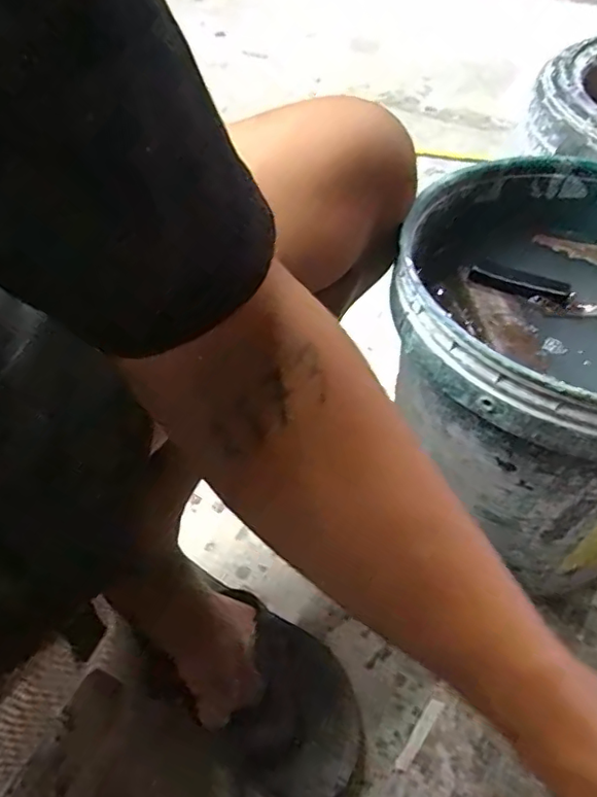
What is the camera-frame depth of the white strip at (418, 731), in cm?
50.7
